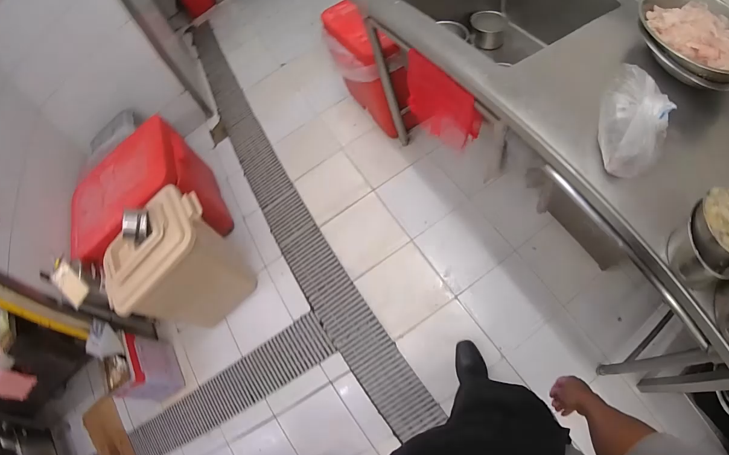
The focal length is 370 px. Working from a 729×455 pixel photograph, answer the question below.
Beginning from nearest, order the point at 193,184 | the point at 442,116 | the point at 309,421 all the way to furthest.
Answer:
the point at 442,116
the point at 309,421
the point at 193,184

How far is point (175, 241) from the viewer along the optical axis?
3.583ft

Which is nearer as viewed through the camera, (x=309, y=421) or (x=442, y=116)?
(x=442, y=116)

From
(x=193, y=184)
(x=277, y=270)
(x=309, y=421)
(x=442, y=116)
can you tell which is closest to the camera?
(x=442, y=116)

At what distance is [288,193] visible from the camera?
1714 mm

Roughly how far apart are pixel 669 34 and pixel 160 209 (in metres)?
1.50

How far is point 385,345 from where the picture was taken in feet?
4.41

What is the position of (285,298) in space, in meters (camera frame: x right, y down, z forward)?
(-0.335, 0.295, 1.511)

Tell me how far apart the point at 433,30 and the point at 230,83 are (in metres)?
1.75

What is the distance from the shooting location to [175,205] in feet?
3.73

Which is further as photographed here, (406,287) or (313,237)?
(313,237)

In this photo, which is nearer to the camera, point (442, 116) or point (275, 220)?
point (442, 116)

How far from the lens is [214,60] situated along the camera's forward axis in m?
2.31

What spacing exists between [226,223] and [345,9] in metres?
1.05

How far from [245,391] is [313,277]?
57.7 cm

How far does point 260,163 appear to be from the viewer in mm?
1836

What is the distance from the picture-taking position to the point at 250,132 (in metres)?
1.95

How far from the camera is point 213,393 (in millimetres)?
1413

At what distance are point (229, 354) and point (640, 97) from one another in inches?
65.08

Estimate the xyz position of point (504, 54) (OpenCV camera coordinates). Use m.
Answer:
(0.488, -0.626, 1.162)

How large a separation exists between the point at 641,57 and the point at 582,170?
1.221 feet

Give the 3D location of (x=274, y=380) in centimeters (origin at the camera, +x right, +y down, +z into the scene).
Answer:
(-38.2, 62.1, 139.6)

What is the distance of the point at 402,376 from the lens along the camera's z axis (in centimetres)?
127.7
